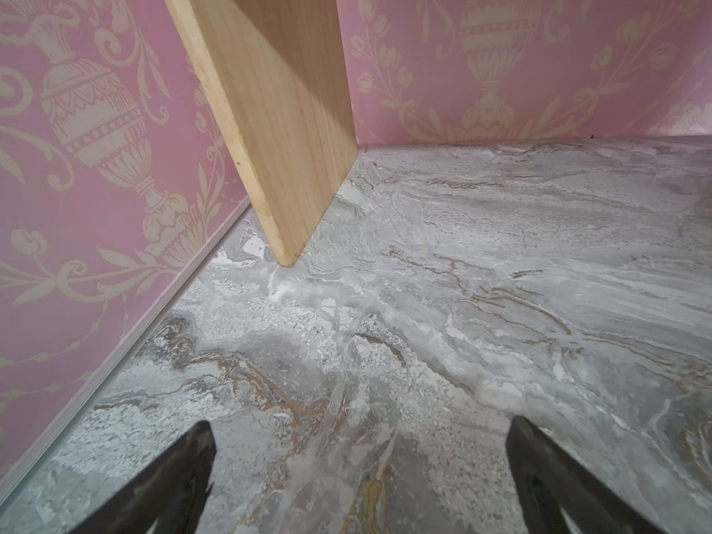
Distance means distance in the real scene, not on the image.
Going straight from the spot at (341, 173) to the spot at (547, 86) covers 0.260 m.
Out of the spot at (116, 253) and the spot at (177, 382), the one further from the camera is the spot at (116, 253).
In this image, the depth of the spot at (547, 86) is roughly 0.344 m.
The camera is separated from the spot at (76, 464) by 0.176 m.
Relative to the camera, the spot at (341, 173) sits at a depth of 0.346 m.
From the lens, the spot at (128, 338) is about 0.299 m away.
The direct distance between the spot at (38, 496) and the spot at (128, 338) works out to 0.151 m.
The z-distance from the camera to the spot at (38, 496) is 0.167 m.
